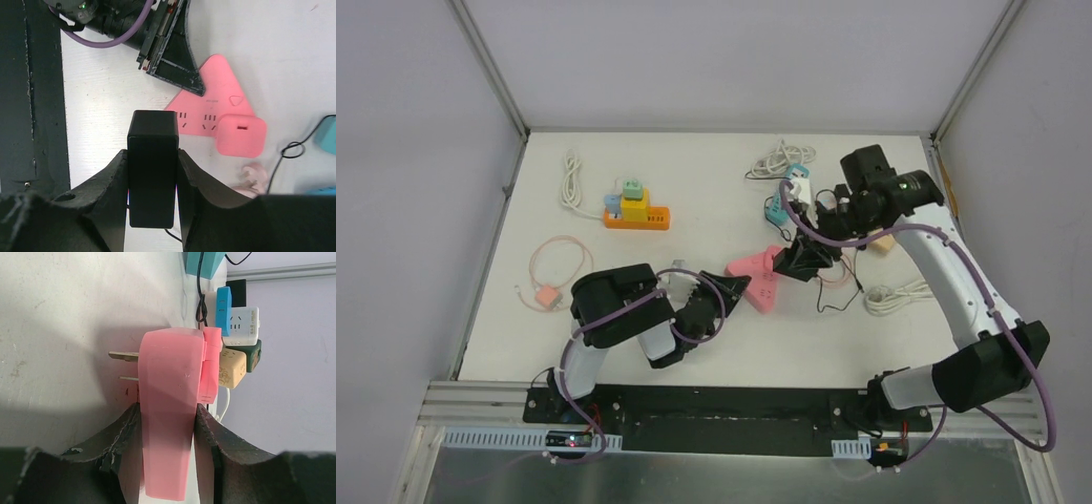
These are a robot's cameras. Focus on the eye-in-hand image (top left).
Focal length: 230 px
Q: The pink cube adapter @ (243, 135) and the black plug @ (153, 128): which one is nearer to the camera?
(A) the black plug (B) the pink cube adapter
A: (A)
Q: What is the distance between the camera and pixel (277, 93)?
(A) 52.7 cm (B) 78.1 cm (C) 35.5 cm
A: (C)
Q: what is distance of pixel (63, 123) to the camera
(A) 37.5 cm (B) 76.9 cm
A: (A)
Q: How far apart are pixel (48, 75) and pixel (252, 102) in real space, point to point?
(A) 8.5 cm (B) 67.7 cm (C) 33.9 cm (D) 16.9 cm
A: (C)
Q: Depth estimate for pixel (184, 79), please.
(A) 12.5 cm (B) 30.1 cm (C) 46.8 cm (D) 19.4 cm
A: (B)
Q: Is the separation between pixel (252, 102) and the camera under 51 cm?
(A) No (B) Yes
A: (B)
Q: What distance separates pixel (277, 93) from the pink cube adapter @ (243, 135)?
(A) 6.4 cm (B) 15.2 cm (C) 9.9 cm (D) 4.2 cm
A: (C)
